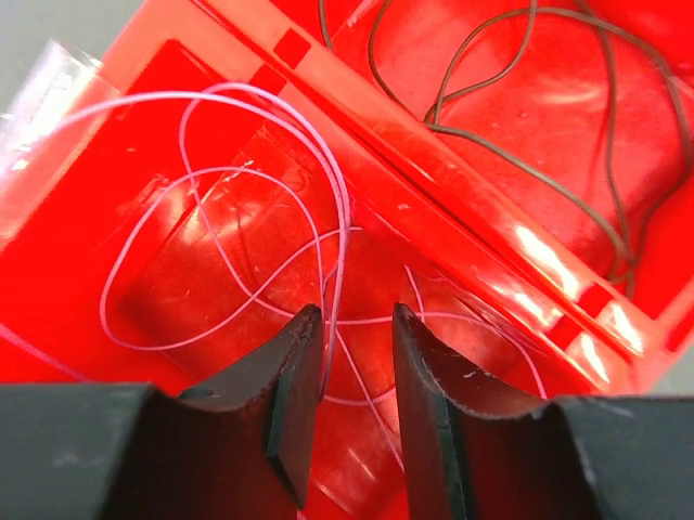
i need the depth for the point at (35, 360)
12.2 cm
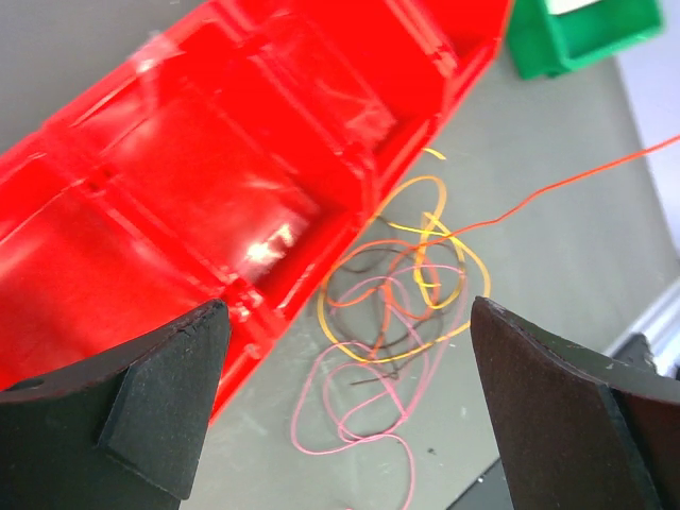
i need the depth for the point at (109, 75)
21.3 cm
